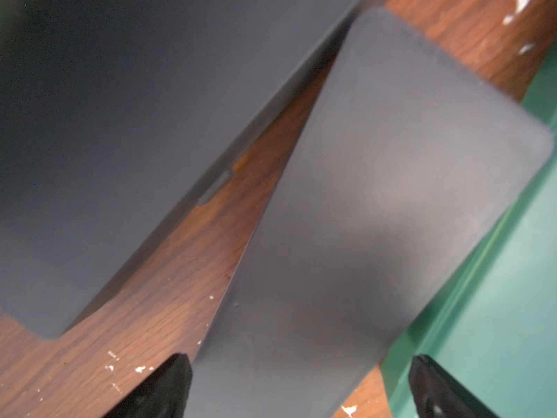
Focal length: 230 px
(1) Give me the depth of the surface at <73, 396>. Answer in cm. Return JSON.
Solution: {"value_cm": 16.0}
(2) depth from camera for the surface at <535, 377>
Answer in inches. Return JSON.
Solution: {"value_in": 3.5}
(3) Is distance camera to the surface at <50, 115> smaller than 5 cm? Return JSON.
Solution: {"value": false}
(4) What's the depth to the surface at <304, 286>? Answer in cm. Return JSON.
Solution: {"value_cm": 8.3}
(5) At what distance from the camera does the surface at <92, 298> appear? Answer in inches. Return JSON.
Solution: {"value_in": 4.0}
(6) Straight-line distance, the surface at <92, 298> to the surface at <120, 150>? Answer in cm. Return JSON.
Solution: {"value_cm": 6.0}
